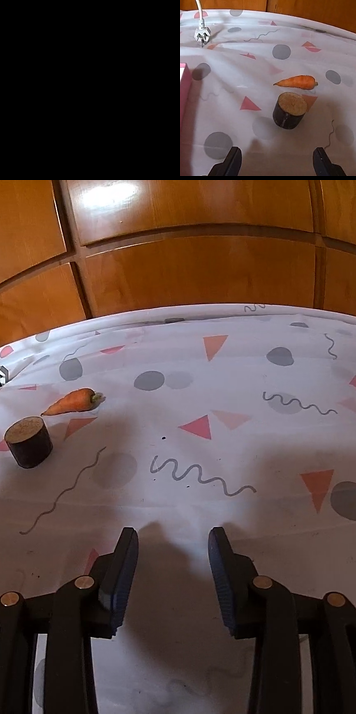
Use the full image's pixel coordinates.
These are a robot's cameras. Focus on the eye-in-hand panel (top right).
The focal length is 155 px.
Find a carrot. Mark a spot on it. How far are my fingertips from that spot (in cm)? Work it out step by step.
Where the fingertips would meet: at (276, 149), depth ≈ 13.1 cm
Carrot: at (296, 82), depth ≈ 21.4 cm
Ahead = object depth − fingertip depth = 21.4 − 13.1 = 8.3 cm
Right of the fingertips ≈ 2.9 cm
Down from the fingertips ≈ -7.3 cm
Distance = √(ahead² + right² + down²) = √(8.3² + 2.9² + (-7.3)²) = 11.4 cm
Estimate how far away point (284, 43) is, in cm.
25.2
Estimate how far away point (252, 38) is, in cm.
28.2
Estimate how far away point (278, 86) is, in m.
0.216
